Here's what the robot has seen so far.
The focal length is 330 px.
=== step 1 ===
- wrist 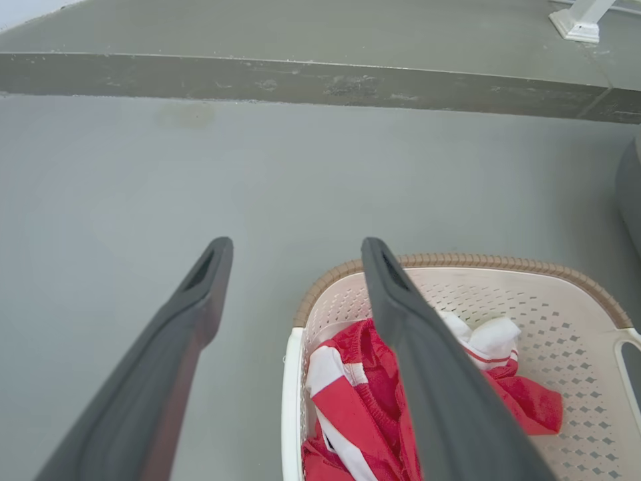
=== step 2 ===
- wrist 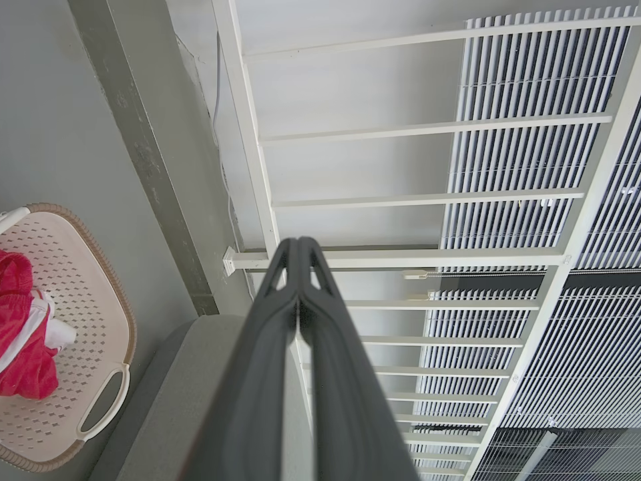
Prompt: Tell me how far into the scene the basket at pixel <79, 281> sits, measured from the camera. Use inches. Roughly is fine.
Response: 17 in.

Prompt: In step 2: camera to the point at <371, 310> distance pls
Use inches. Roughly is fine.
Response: 49 in.

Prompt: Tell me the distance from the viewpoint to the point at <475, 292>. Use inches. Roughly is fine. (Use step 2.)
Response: 45 in.

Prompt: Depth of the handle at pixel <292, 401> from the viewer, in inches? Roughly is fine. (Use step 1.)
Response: 8 in.

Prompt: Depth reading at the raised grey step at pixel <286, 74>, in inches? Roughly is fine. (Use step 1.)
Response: 19 in.

